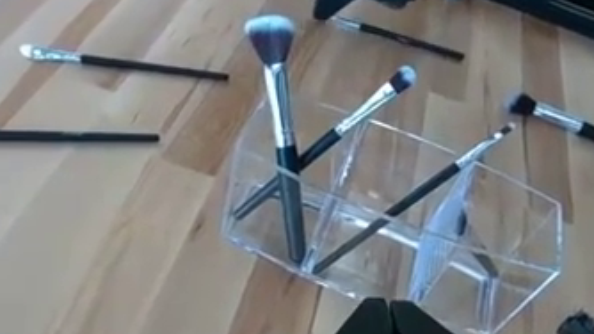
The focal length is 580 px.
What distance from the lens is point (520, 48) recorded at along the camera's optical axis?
591mm

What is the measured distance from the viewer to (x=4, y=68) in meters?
0.416

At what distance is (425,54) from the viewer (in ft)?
1.791

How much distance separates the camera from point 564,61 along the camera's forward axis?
0.598 meters

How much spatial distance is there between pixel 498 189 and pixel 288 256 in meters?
0.186

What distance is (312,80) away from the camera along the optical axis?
0.481 m

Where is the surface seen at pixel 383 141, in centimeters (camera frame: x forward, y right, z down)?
(44.9, 6.7, -1.9)

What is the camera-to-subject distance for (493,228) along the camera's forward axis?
1.344ft

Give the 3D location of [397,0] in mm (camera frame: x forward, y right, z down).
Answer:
(430, 74, -120)

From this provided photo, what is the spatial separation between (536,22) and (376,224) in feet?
1.377

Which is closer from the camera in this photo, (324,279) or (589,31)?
(324,279)

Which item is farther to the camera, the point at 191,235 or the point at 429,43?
the point at 429,43

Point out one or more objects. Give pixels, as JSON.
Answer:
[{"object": "clear organizer", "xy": [392, 226]}]

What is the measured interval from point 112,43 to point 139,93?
2.22 inches

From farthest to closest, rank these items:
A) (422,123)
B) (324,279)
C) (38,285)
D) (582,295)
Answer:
(422,123)
(582,295)
(324,279)
(38,285)

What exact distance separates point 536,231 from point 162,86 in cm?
29.7

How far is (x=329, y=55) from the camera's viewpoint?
1.673ft

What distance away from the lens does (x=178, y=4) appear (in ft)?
1.675
